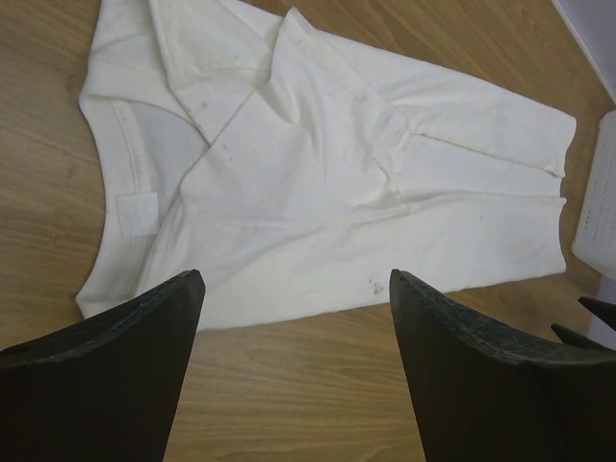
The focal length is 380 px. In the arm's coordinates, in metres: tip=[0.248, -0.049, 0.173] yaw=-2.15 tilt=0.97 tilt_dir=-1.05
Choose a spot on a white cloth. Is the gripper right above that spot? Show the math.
White cloth: pixel (302, 161)
Spot straight below the gripper: (184, 247)
Gap right in the image ~ 0.107 m
Gap up in the image ~ 0.071 m
Image right, in the arm's axes = (cos(yaw), sin(yaw)) = (cos(-2.15), sin(-2.15)) = (-0.547, -0.837)
Image up, in the arm's axes = (-sin(yaw), cos(yaw)) = (0.837, -0.547)
Move = gap right * image right + gap up * image up = 0.107 * (-0.547, -0.837) + 0.071 * (0.837, -0.547) = (0.001, -0.128) m
New position = tip + move = (0.248, -0.049) + (0.001, -0.128) = (0.249, -0.177) m
Distance to move = sqrt(0.001**2 + (-0.128)**2) = 0.128 m
Lined up (within 0.02 m)? 0.128 >= 0.02, so no
